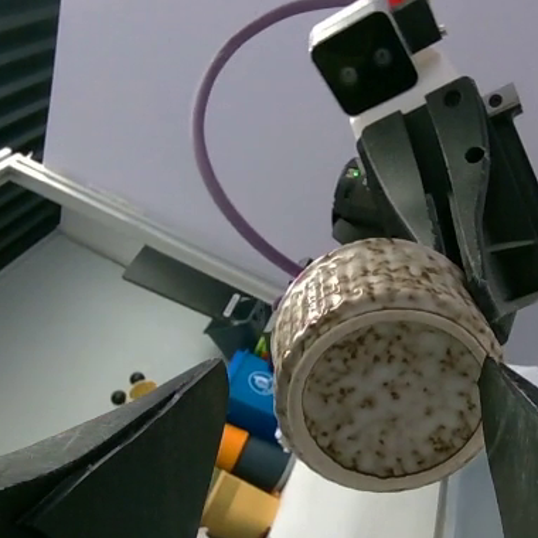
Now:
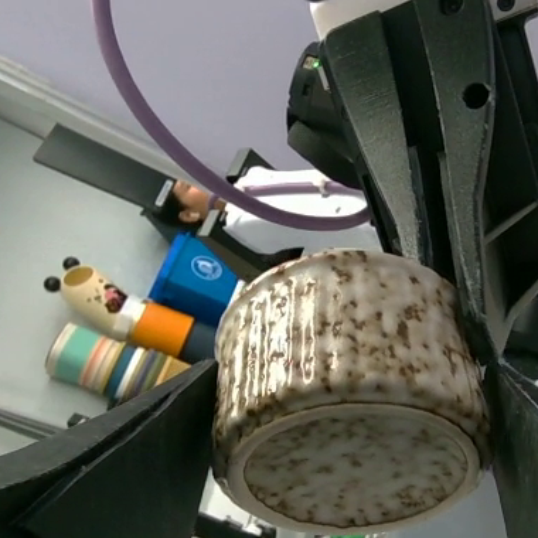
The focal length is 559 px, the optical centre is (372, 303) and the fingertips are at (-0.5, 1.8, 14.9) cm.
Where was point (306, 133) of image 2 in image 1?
[347, 227]
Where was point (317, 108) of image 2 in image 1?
[357, 207]
